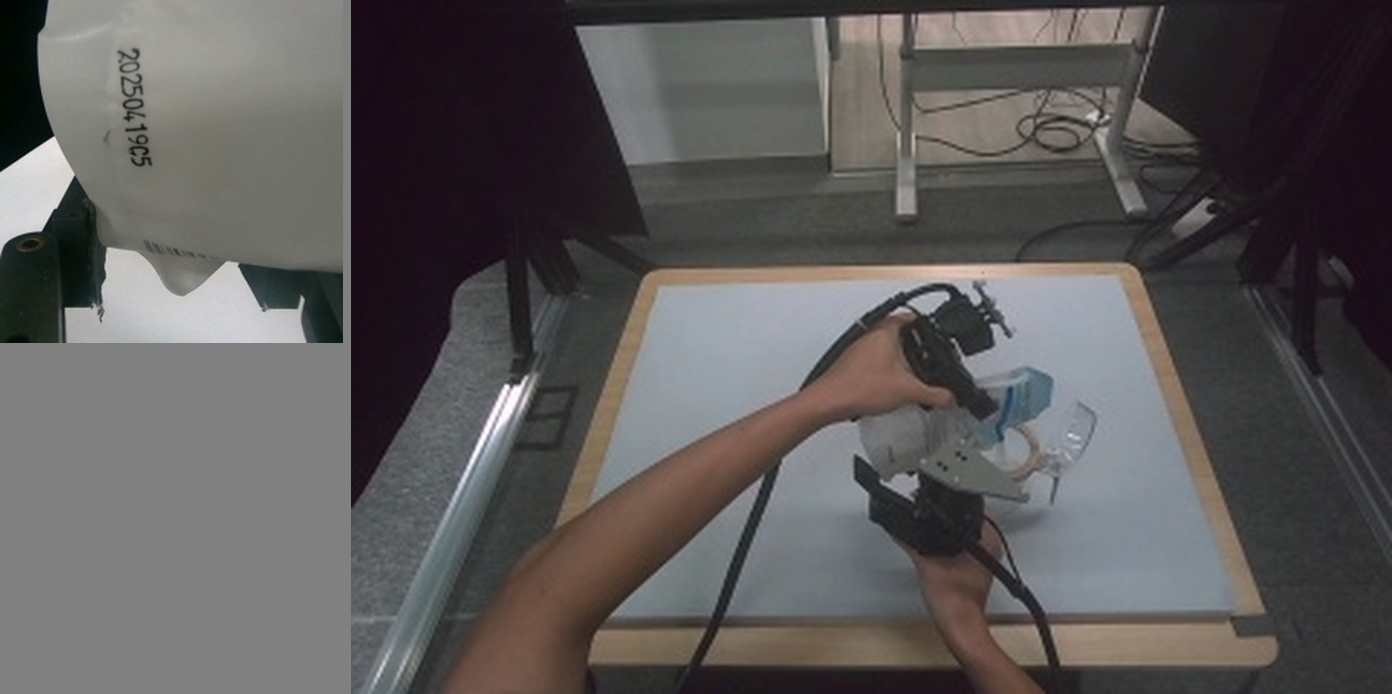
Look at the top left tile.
**I need the actual distance from the spot at x=265, y=202 to the pouch near x=272, y=127, not the on-screen one. Give it in meters. Number only.**
0.015

**Distance of the pouch near x=272, y=127 from the lens (meters)? Number only.**
0.056

**In this picture, how far from the camera is the spot at x=289, y=218 (meters)? Number only.**
0.063

**Can you tell how far the spot at x=137, y=178 is from the camera (meters)? Number only.**
0.067

